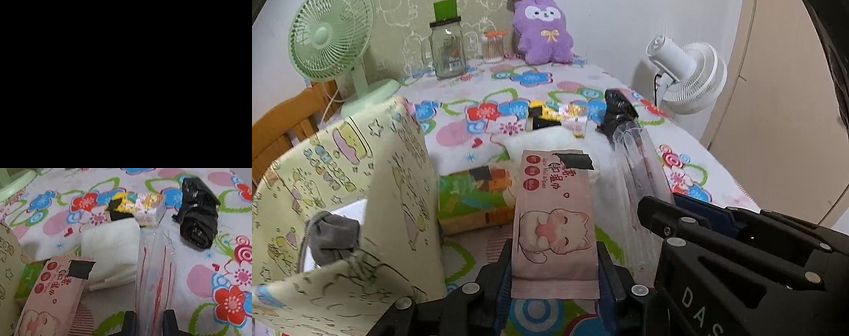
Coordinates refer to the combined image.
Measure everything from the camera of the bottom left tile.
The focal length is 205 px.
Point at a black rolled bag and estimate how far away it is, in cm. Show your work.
Position in the image: (199, 211)
Endpoints: (179, 207), (218, 218)
Apparent span = sqrt((218 - 179)^2 + (218 - 207)^2) = 41 px
Actual span: about 4.8 cm
Depth = focal length * actual span / apparent span = 205 * 4.8 / 41 = 24.0 cm
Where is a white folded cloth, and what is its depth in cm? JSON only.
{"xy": [111, 247], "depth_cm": 21.1}
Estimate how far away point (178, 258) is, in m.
0.22
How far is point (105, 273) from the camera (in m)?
0.19
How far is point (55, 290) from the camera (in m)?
0.13
